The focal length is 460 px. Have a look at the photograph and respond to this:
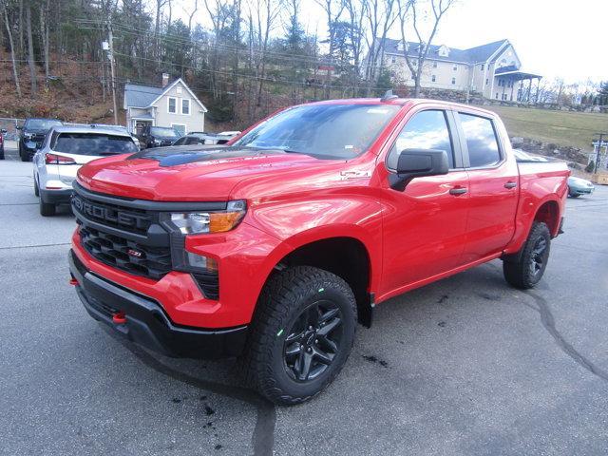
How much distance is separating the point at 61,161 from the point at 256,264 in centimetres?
678

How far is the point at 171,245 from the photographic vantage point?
228 centimetres

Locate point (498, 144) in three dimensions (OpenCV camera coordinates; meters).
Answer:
(1.90, -0.81, 4.47)

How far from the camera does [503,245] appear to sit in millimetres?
4562

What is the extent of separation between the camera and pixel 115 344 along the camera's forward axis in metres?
3.46

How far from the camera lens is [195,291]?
2281 millimetres

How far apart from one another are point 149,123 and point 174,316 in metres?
43.5

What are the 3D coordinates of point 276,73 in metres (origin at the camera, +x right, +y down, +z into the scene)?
(-3.01, -17.17, 51.00)

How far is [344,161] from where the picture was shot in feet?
9.46

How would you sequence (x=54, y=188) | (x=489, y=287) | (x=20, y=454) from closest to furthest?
(x=20, y=454)
(x=489, y=287)
(x=54, y=188)

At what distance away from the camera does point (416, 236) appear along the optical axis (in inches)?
131

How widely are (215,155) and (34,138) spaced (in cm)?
2004

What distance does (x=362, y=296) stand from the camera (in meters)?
3.15

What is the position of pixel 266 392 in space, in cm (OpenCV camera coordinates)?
(-21, 94, 262)

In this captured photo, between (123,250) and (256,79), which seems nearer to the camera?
(123,250)

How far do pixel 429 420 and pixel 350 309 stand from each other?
2.63 feet

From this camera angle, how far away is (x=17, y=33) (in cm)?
4575

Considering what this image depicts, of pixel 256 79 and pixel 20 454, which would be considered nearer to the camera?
pixel 20 454

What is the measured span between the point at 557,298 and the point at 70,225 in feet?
23.4

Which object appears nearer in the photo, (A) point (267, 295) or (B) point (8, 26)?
(A) point (267, 295)

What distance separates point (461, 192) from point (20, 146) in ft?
72.2

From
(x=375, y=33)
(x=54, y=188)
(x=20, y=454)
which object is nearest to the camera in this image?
(x=20, y=454)

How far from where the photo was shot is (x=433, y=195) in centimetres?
341
